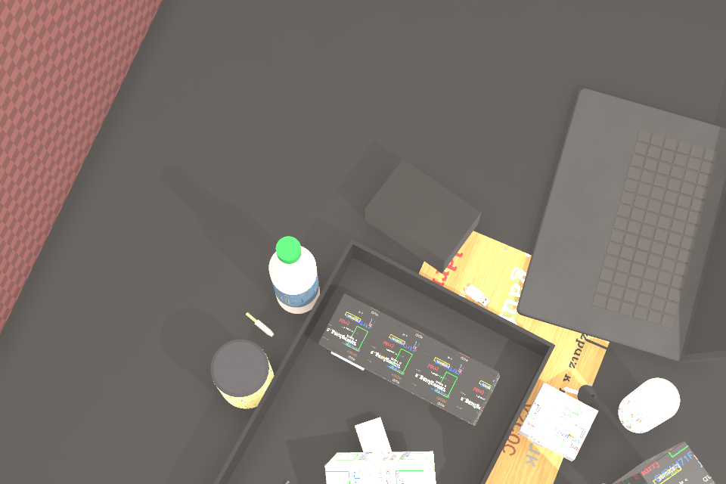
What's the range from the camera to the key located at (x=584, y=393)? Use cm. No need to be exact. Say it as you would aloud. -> one hundred seventy-four centimetres
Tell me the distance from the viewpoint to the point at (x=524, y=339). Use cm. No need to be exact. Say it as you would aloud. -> one hundred seventy-two centimetres
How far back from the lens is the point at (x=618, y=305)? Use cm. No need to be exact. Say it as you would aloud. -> one hundred seventy-six centimetres
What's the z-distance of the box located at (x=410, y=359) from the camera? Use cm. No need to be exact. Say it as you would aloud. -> one hundred sixty-five centimetres
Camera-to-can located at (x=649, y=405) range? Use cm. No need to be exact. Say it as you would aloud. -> one hundred sixty-one centimetres
